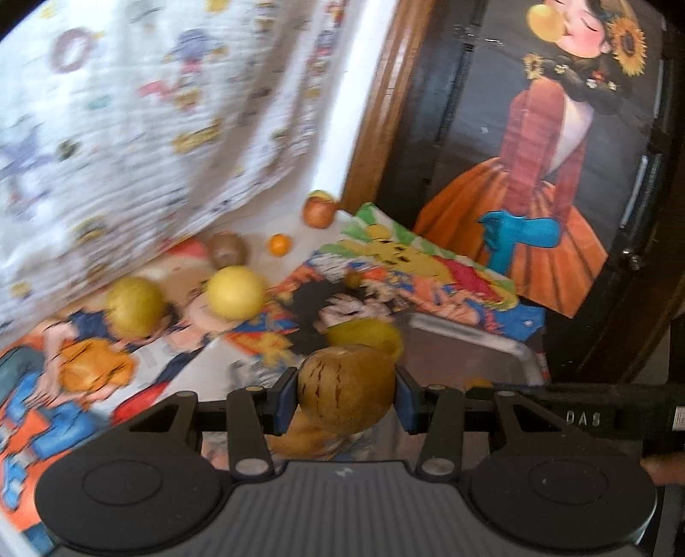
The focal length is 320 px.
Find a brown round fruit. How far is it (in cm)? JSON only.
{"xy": [346, 385], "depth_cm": 12.4}
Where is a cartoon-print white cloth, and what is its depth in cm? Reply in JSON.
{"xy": [146, 118], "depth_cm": 19.5}
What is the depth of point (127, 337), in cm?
23.6
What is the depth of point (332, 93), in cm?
55.2
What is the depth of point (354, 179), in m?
0.651
